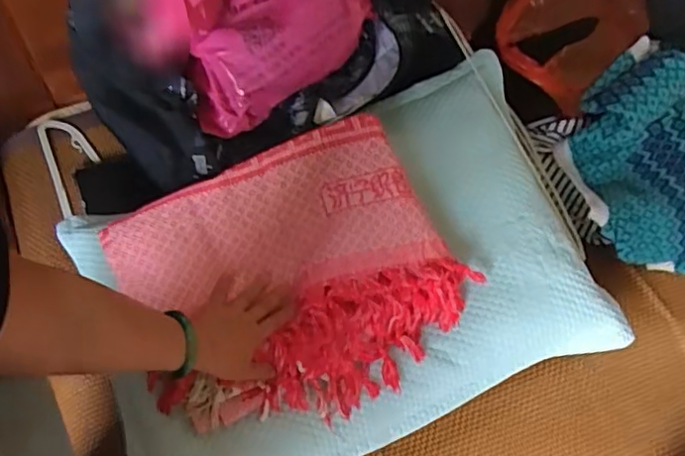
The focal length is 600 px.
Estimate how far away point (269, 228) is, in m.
0.699
